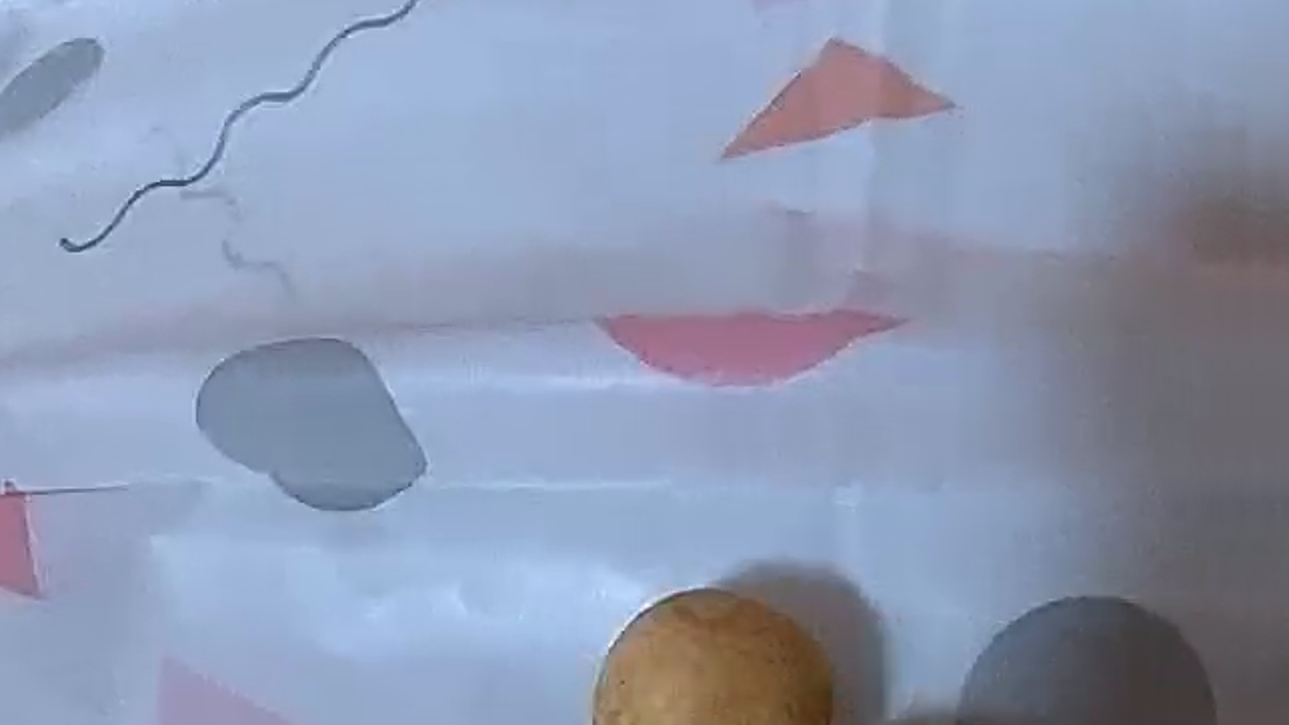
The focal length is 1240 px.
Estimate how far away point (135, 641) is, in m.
0.15
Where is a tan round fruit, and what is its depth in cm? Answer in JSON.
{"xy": [719, 689], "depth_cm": 12.5}
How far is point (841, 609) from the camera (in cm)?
14.3
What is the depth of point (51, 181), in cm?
20.5
